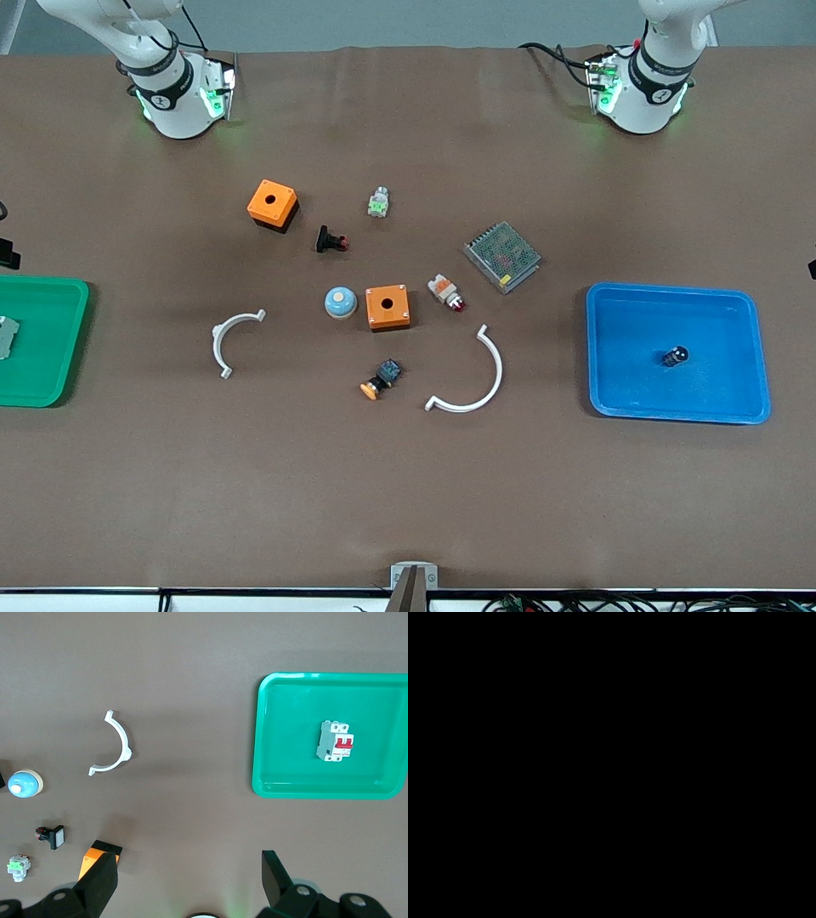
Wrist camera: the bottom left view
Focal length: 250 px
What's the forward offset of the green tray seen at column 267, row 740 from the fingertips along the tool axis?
Around 38.1 centimetres forward.
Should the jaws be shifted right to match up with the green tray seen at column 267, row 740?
yes
